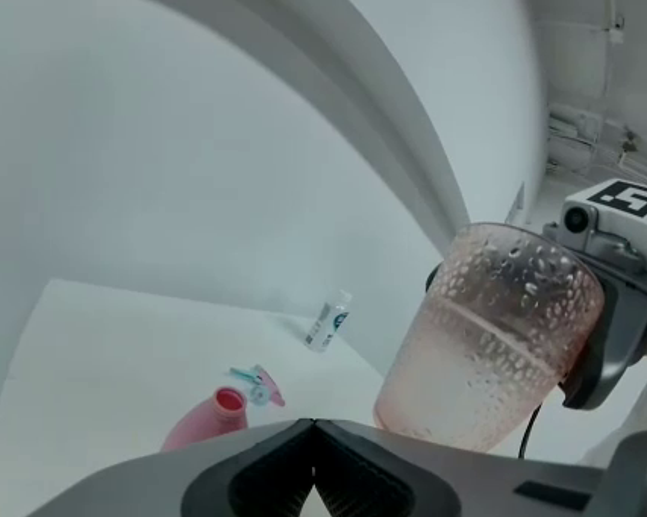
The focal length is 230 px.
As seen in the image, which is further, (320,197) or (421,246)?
(421,246)

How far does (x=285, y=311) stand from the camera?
764mm

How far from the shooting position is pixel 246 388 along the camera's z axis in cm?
32.2

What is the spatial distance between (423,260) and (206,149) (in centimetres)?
116.3

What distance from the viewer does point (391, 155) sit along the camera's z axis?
804 mm

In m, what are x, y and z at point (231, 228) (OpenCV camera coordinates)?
(-0.229, -0.081, 0.555)

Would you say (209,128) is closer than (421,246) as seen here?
Yes

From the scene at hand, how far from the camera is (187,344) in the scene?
1.151ft

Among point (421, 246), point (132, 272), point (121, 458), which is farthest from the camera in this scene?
point (421, 246)

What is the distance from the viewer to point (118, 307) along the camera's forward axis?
1.104ft

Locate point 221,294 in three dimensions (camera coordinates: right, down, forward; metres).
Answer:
(-0.281, 0.094, 0.593)

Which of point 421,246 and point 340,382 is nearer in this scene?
point 340,382

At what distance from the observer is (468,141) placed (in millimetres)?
784

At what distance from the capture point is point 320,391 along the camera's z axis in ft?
1.37

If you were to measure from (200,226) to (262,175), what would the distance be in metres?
0.20

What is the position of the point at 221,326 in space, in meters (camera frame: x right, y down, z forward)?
(-0.228, 0.146, 0.466)

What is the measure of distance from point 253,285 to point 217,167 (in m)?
0.33

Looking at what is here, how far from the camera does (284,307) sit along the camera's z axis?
2.474 ft

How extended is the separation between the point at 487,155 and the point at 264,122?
98.5cm

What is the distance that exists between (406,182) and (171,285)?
2.943 feet

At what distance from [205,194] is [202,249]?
0.428 feet

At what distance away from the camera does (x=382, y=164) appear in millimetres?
794

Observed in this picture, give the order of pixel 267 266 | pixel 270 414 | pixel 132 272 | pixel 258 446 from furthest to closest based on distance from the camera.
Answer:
pixel 267 266
pixel 132 272
pixel 270 414
pixel 258 446
